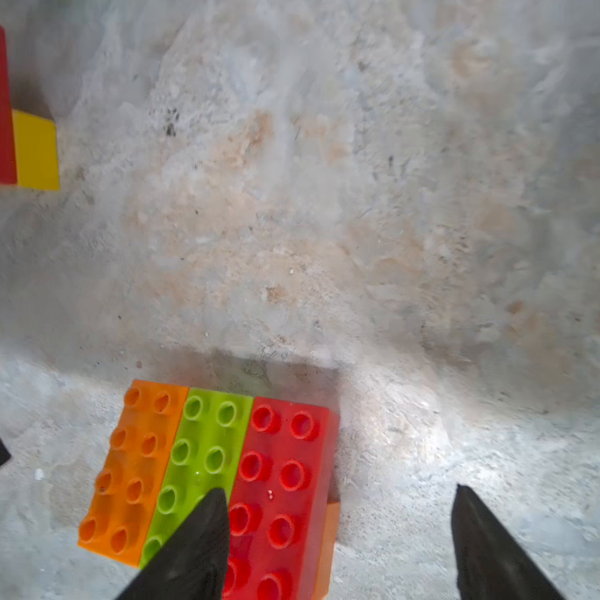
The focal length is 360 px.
Would a block dropped immediately to the image-right of the lime lego brick near (216, 414) crowd the space between the lime lego brick near (216, 414) and the yellow brick near (33, 129)? No
If we want the yellow brick near (33, 129) and the lime lego brick near (216, 414) less likely to touch, which way should the yellow brick near (33, 129) be nudged sideways in the picture, right or left? Left
